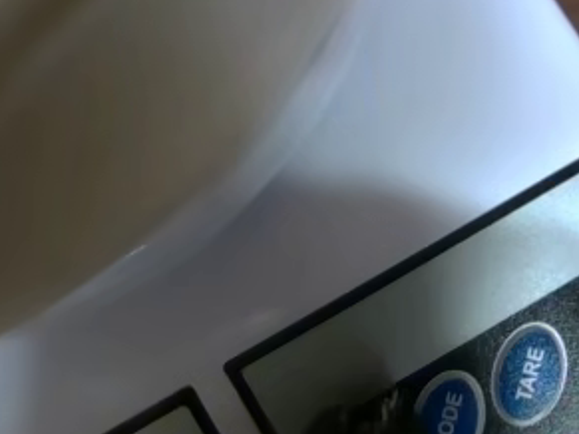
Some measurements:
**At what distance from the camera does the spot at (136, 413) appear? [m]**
Maybe 0.100 m.

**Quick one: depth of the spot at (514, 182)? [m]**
0.096 m.

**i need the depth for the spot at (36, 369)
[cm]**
Approximately 10.3 cm.

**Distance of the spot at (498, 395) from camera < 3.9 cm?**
No

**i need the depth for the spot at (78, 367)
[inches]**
Close to 4.0 in.

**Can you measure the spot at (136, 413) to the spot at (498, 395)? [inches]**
They're about 2.1 in apart.

